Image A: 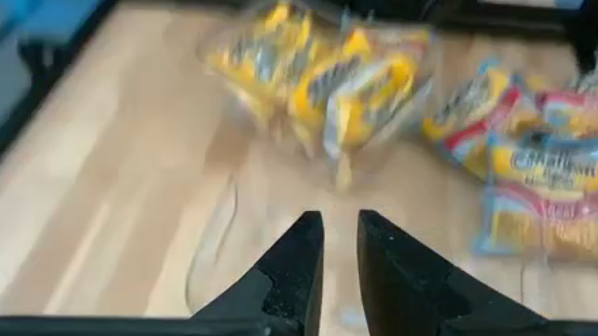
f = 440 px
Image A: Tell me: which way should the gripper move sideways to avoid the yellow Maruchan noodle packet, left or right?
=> left
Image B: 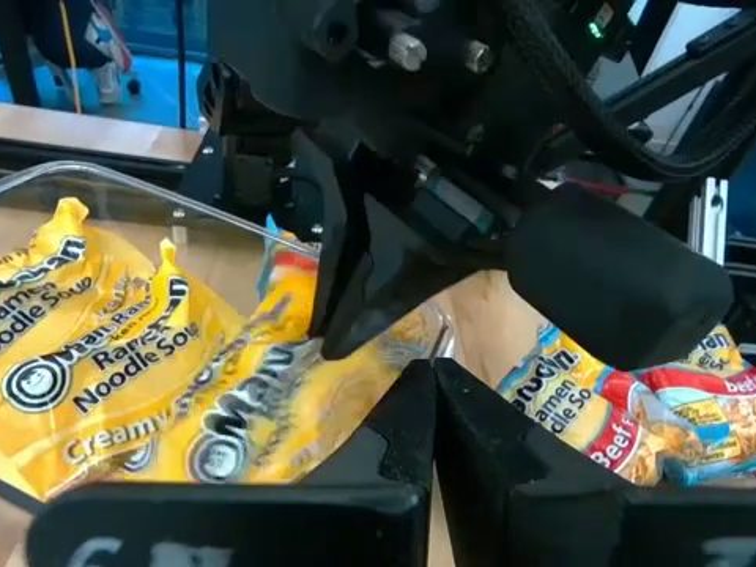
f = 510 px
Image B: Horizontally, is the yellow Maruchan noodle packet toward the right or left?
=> left
